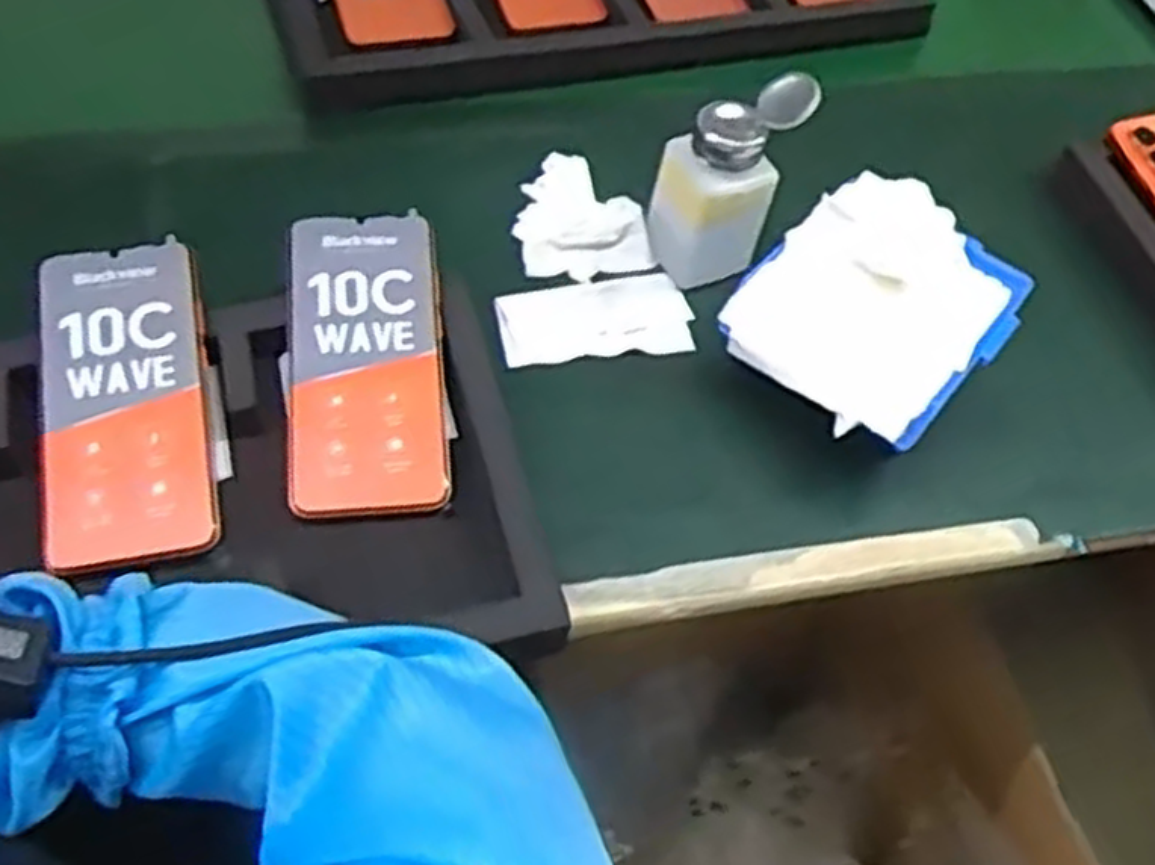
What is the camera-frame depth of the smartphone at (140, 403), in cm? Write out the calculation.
Edge pixels: (106, 250), (134, 563)
Real size parallel to the image plane ≈ 15.1 cm
Size in the image = √((134 - 106)² + (563 - 250)²) = 314 px
Focal length ≈ 1100 px
Depth = focal length × real size / size in the image = 1100 × 15.1 / 314 = 52.9 cm
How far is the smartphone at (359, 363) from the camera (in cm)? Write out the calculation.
Edge pixels: (352, 217), (371, 515)
Real size parallel to the image plane ≈ 15.3 cm
Size in the image = √((371 - 352)² + (515 - 217)²) = 299 px
Depth = focal length × real size / size in the image = 1100 × 15.3 / 299 = 56.3 cm
